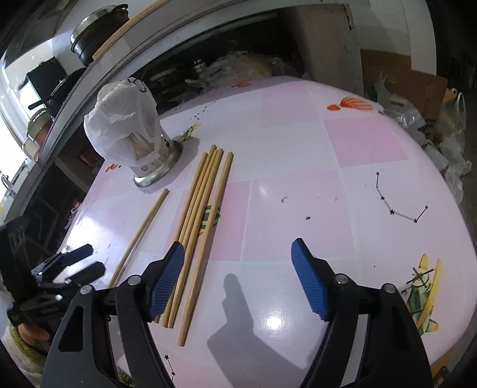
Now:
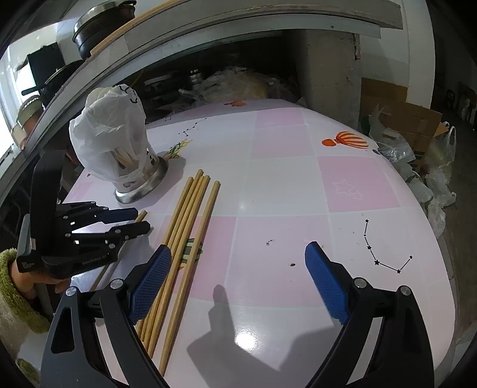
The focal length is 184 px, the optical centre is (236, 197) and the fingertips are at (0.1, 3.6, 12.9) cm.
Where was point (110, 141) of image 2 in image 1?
[125, 128]
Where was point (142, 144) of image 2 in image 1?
[155, 127]
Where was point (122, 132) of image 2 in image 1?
[136, 119]
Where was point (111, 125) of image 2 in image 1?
[124, 114]
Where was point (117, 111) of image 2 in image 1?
[128, 100]
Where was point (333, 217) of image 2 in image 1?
[344, 171]
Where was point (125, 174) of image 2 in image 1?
[142, 157]
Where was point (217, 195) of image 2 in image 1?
[231, 164]
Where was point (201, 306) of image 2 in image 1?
[221, 268]
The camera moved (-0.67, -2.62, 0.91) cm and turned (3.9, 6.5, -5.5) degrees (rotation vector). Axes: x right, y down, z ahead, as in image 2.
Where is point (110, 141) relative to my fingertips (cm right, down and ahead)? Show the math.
Same point in image 1: (125, 128)
Lens distortion: too large to triangulate
Depth ≈ 18.7 cm
Right of the camera ≈ -16.2 cm
Down from the camera ≈ -7.2 cm
Offset = (right, down, depth) - fingertips = (-16.2, -7.2, 18.7) - (0.1, 3.6, 12.9) = (-16.3, -10.8, 5.8) cm
Between the fingers? no
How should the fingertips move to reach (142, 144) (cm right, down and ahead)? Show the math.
Same point in image 1: (155, 127)
Lens distortion: too large to triangulate
Depth ≈ 23.2 cm
Right of the camera ≈ -13.6 cm
Down from the camera ≈ -7.6 cm
Offset = (right, down, depth) - fingertips = (-13.6, -7.6, 23.2) - (0.1, 3.6, 12.9) = (-13.7, -11.2, 10.3) cm
Between the fingers? no
